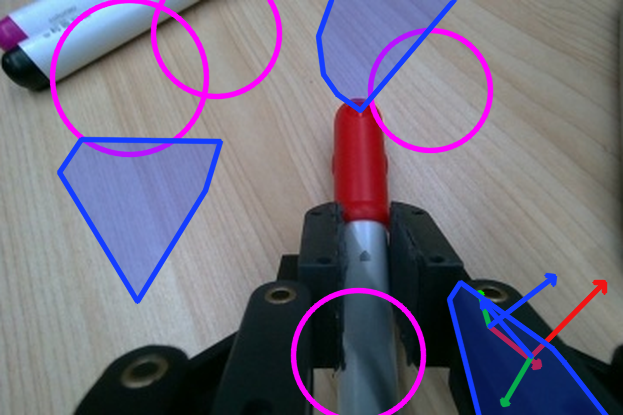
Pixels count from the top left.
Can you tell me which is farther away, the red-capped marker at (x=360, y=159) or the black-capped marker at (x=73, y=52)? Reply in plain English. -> My answer is the black-capped marker.
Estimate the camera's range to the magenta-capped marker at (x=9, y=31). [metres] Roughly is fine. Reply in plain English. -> 0.14 metres from the camera.
